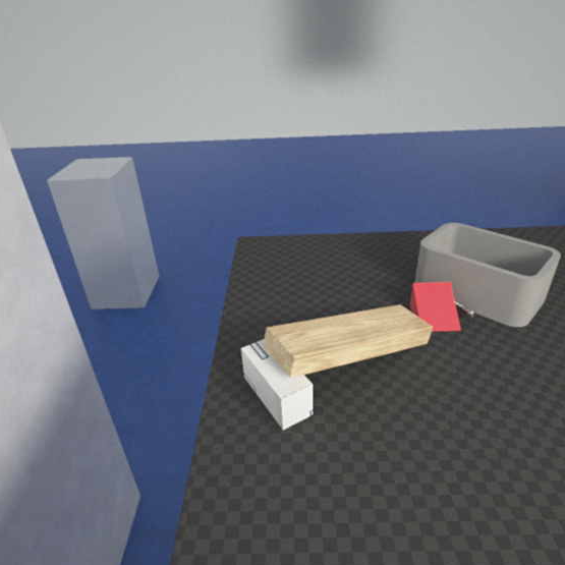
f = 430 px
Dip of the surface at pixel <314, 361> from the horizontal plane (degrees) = 90
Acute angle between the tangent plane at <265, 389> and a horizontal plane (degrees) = 89
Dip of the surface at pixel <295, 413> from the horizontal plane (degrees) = 90
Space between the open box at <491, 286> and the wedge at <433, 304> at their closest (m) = 0.006
